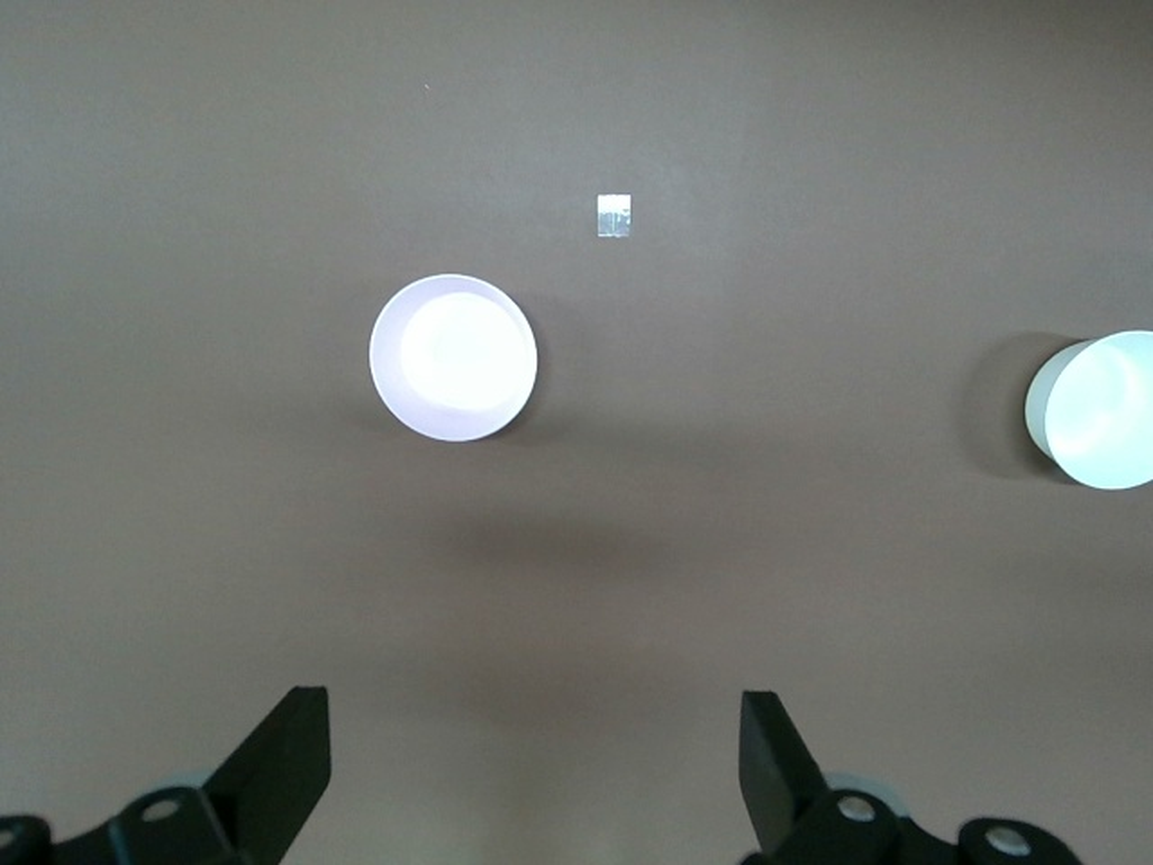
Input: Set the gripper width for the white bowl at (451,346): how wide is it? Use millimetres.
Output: My estimate is 123mm.
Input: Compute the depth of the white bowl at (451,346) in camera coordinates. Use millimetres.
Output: Close to 538mm.
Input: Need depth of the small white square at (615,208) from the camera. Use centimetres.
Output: Close to 51.8cm.
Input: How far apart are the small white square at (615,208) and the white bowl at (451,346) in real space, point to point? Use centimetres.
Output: 16.2cm
